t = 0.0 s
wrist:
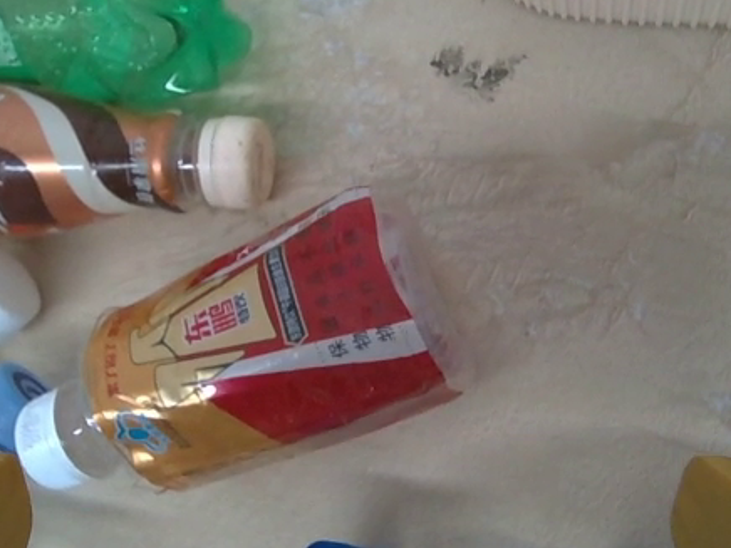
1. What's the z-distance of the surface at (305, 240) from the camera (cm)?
16.7 cm
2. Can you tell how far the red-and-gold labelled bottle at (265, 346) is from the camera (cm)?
16.0 cm
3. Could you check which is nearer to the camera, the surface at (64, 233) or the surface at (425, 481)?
The surface at (425, 481)
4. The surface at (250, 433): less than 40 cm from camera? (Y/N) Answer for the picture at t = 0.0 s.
Y
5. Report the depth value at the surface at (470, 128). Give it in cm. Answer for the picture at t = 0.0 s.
22.8 cm
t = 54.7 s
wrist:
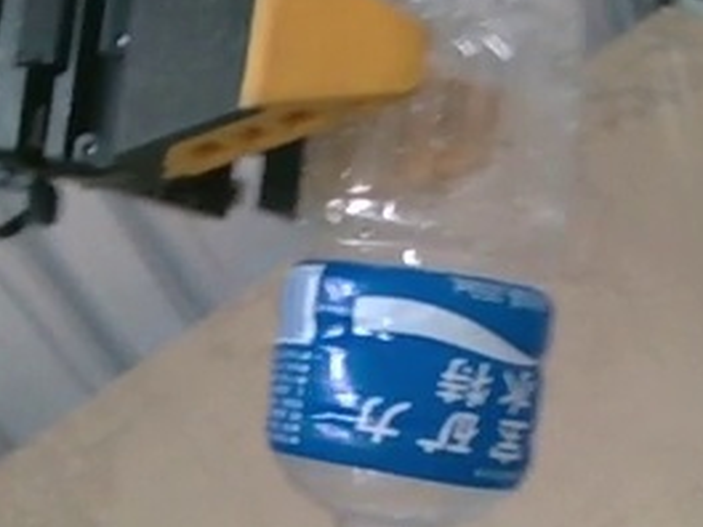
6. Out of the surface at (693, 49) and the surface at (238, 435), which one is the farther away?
The surface at (693, 49)
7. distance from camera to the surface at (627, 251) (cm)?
65.6 cm
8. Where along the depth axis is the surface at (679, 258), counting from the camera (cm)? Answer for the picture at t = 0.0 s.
19.6 cm
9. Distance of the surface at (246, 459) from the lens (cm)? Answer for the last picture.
65.1 cm
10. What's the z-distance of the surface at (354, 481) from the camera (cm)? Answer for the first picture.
20.4 cm
